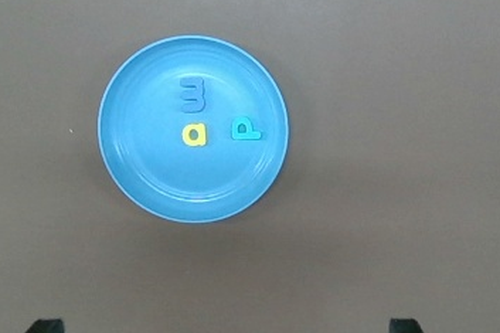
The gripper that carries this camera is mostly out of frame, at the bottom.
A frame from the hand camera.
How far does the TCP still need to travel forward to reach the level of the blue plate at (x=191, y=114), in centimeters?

42.5 cm

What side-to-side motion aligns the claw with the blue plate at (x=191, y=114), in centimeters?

6.7 cm to the left

